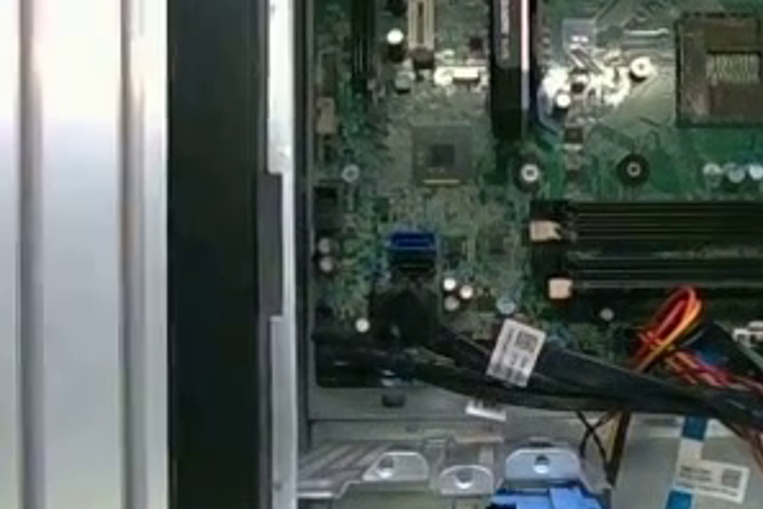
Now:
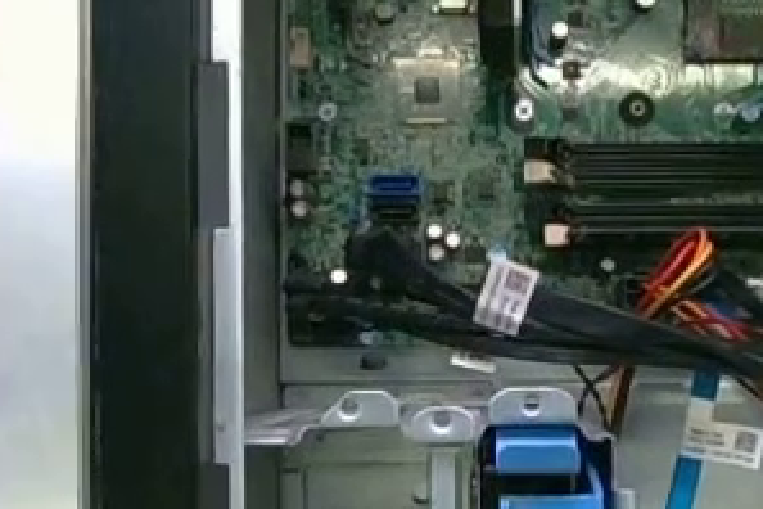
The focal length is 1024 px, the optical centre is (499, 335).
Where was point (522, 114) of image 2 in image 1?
[529, 176]
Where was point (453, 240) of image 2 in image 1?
[466, 292]
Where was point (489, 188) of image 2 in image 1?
[498, 243]
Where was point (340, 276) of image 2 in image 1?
[363, 325]
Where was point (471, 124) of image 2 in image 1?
[481, 184]
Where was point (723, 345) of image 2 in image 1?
[710, 394]
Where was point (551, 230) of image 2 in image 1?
[555, 284]
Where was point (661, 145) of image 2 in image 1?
[655, 203]
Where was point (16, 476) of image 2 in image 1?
[65, 505]
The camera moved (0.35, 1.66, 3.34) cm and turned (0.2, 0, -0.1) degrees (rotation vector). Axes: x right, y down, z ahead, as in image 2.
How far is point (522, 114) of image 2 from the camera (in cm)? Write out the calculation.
In image 1: (529, 176)
Lens distortion: small
With the camera's turn undone = (529, 176) rotated by (-0.2, 0, 0.1) degrees = (529, 180)
Shift in y = 180 - 114 = 66 px
Pixels from centre = 180 - 335 = -155 px
Depth = (focal length * move down - pixels from centre * move ahead) / shift = (1024 * 1.66 - (-155) * 3.34) / 66 = (1699.84 - (-517.7)) / 66 = 2217.54 / 66 = 33.6 cm
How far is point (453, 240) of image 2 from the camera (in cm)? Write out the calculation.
In image 1: (466, 292)
Lens distortion: small
With the camera's turn undone = (466, 292) rotated by (-0.2, 0, 0.1) degrees = (466, 296)
Shift in y = 296 - 240 = 56 px
Pixels from centre = 296 - 335 = -39 px
Depth = (focal length * move down - pixels from centre * move ahead) / shift = (1024 * 1.66 - (-39) * 3.34) / 56 = (1699.84 - (-130.26)) / 56 = 1830.1 / 56 = 32.7 cm
